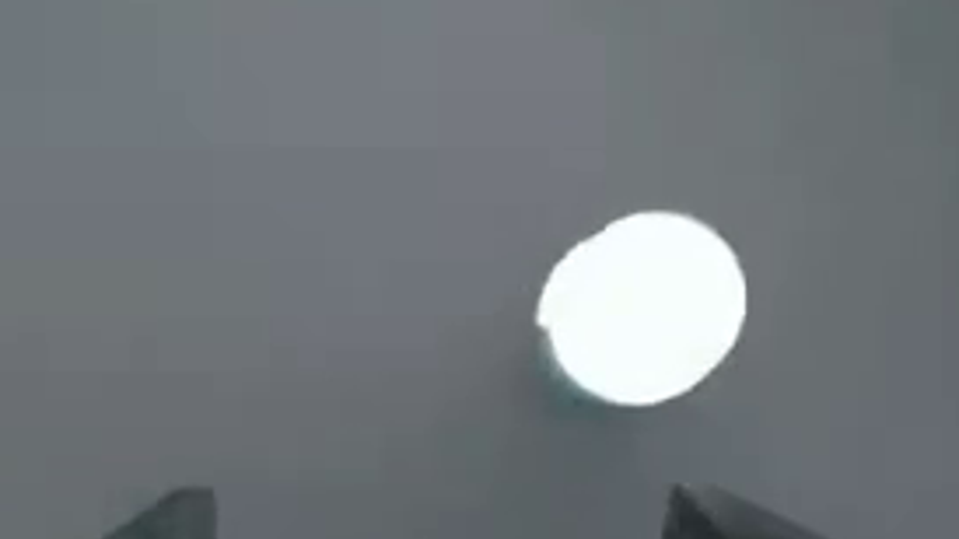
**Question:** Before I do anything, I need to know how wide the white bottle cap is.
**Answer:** 31 mm

